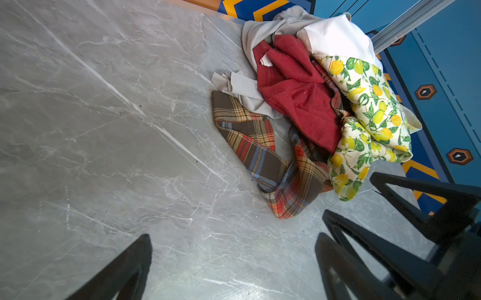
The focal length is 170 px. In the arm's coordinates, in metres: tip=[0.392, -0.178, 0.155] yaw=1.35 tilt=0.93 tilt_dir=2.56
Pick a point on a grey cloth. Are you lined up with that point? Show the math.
Grey cloth: at (233, 83)
Going straight down, the gripper lands at: (184, 231)
Error right in the image ≈ 0.048 m
Error up in the image ≈ 0.203 m
Image right, in the arm's axes = (cos(yaw), sin(yaw)) = (cos(1.35), sin(1.35)) = (0.219, 0.976)
Image up, in the arm's axes = (-sin(yaw), cos(yaw)) = (-0.976, 0.219)
Move = error right · image right + error up · image up = 0.048 · (0.219, 0.976) + 0.203 · (-0.976, 0.219) = (-0.188, 0.091) m
Goal = tip + move = (0.392, -0.178) + (-0.188, 0.091) = (0.204, -0.087) m
Distance to move = √((-0.188)² + 0.091²) = 0.209 m
Lined up (within 0.02 m)? 0.209 ≥ 0.02, so no
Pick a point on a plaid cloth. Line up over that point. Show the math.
Plaid cloth: at (291, 183)
Going straight down, the gripper lands at: (184, 231)
Error right in the image ≈ 0.181 m
Error up in the image ≈ 0.068 m
Image right, in the arm's axes = (cos(yaw), sin(yaw)) = (cos(1.35), sin(1.35)) = (0.219, 0.976)
Image up, in the arm's axes = (-sin(yaw), cos(yaw)) = (-0.976, 0.219)
Move = error right · image right + error up · image up = 0.181 · (0.219, 0.976) + 0.068 · (-0.976, 0.219) = (-0.027, 0.192) m
Goal = tip + move = (0.392, -0.178) + (-0.027, 0.192) = (0.365, 0.014) m
Distance to move = √((-0.027)² + 0.192²) = 0.194 m
Lined up before moving (within 0.02 m)? 0.194 ≥ 0.02, so no
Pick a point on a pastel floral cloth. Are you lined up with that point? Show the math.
Pastel floral cloth: at (376, 138)
Going straight down, the gripper lands at: (184, 231)
Error right in the image ≈ 0.325 m
Error up in the image ≈ 0.146 m
Image right, in the arm's axes = (cos(yaw), sin(yaw)) = (cos(1.35), sin(1.35)) = (0.219, 0.976)
Image up, in the arm's axes = (-sin(yaw), cos(yaw)) = (-0.976, 0.219)
Move = error right · image right + error up · image up = 0.325 · (0.219, 0.976) + 0.146 · (-0.976, 0.219) = (-0.071, 0.349) m
Goal = tip + move = (0.392, -0.178) + (-0.071, 0.349) = (0.321, 0.171) m
Distance to move = √((-0.071)² + 0.349²) = 0.356 m
Lined up (within 0.02 m)? 0.356 ≥ 0.02, so no
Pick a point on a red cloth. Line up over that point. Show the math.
Red cloth: at (293, 88)
Going straight down, the gripper lands at: (184, 231)
Error right in the image ≈ 0.159 m
Error up in the image ≈ 0.221 m
Image right, in the arm's axes = (cos(yaw), sin(yaw)) = (cos(1.35), sin(1.35)) = (0.219, 0.976)
Image up, in the arm's axes = (-sin(yaw), cos(yaw)) = (-0.976, 0.219)
Move = error right · image right + error up · image up = 0.159 · (0.219, 0.976) + 0.221 · (-0.976, 0.219) = (-0.181, 0.204) m
Goal = tip + move = (0.392, -0.178) + (-0.181, 0.204) = (0.211, 0.026) m
Distance to move = √((-0.181)² + 0.204²) = 0.273 m
Lined up before moving (within 0.02 m)? 0.273 ≥ 0.02, so no
